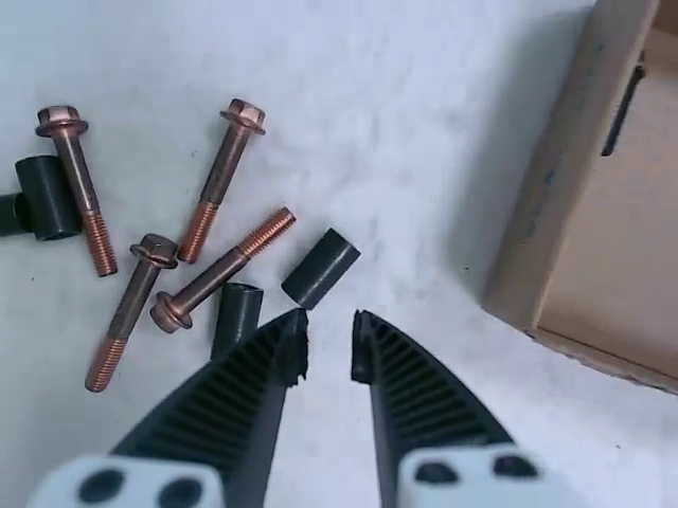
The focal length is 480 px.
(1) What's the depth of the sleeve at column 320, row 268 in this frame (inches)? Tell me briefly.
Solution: 8.2 inches.
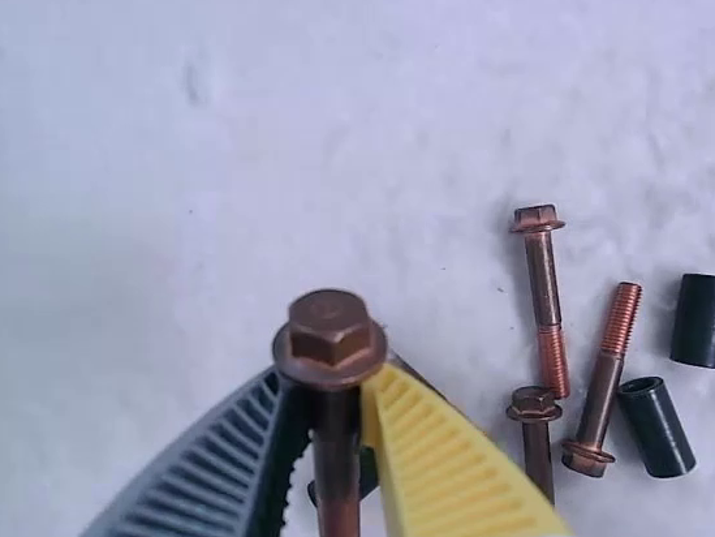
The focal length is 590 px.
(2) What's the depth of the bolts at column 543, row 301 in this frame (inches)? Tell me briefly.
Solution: 8.8 inches.
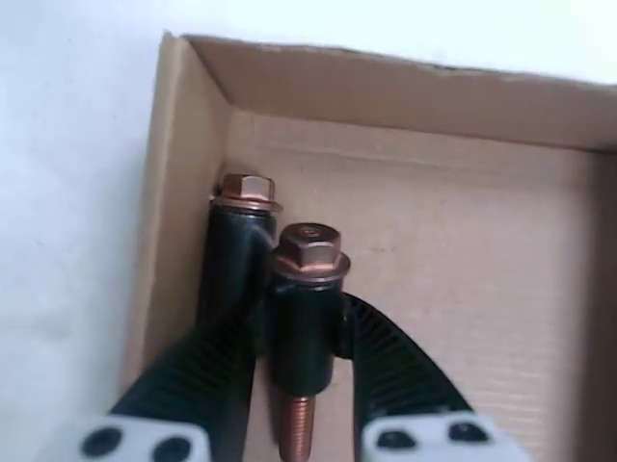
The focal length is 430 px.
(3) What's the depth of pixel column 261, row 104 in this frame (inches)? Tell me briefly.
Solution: 4.9 inches.
